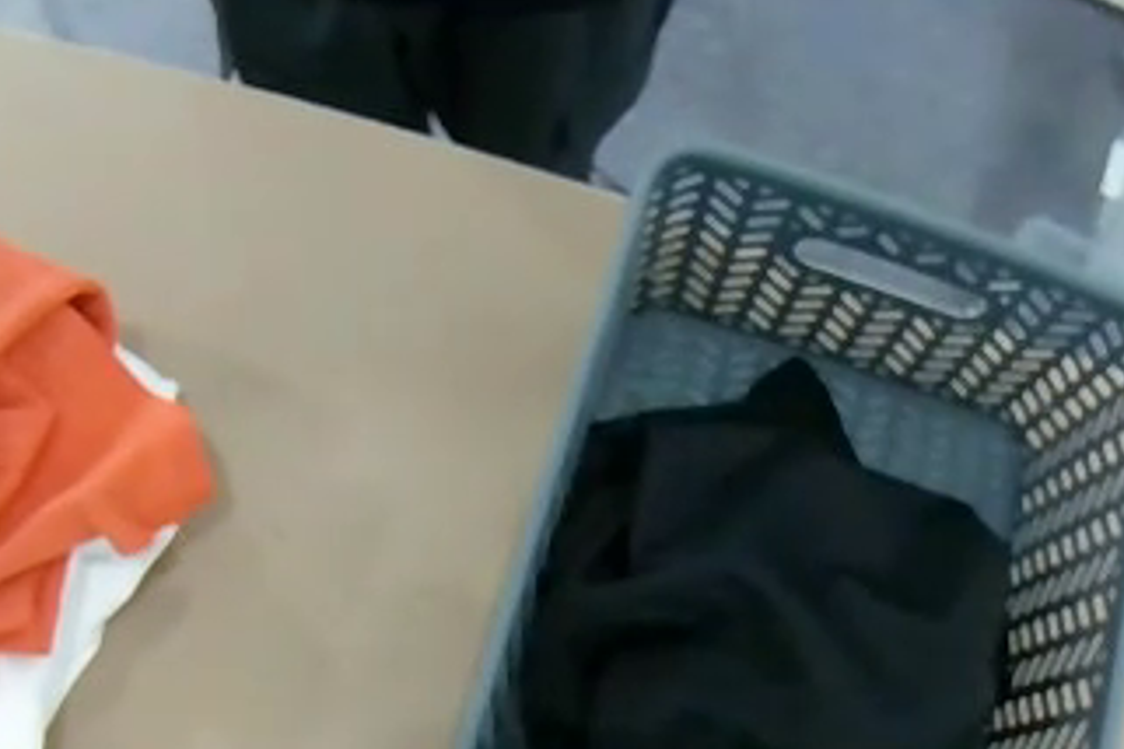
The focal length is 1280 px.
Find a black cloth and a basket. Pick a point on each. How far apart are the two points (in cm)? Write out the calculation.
Black cloth: at (765, 624), depth ≈ 40.4 cm
Basket: at (992, 379), depth ≈ 55.7 cm
Difference across the image ≈ 15.7 cm
Depth difference = 55.7 − 40.4 = 15.3 cm
Straight-line distance = √(difference across the image² + depth difference²) = √(15.7² + 15.3²) = 21.9 cm
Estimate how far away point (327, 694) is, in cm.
51.6
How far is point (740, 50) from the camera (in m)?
1.663
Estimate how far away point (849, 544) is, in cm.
44.4
